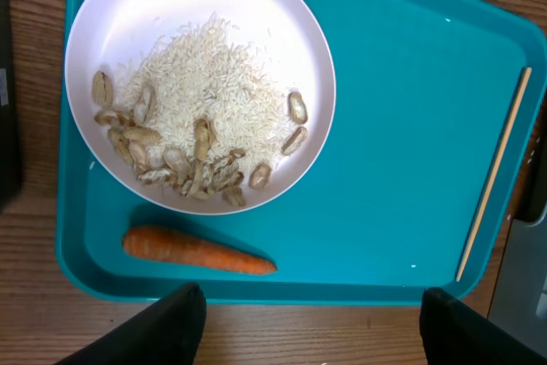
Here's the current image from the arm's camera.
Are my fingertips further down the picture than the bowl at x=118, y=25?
Yes.
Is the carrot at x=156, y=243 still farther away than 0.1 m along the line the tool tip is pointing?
yes
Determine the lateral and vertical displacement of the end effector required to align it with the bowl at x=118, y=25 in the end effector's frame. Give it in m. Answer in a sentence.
Relative to where the gripper currently aims, the bowl lies 0.133 m to the left and 0.071 m up.
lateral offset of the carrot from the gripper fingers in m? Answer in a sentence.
Lining my fingers up with the carrot takes a sideways move of 0.119 m to the left.
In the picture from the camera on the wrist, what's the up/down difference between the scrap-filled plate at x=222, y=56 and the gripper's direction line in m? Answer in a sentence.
The up/down offset of the scrap-filled plate at x=222, y=56 from the tool axis, in the tool frame, is 0.050 m up.
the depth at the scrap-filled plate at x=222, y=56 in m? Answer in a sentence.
The z-distance from the camera to the scrap-filled plate at x=222, y=56 is 0.244 m.
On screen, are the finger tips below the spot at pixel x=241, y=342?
No.
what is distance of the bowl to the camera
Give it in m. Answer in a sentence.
From the lens, the bowl is about 0.221 m away.
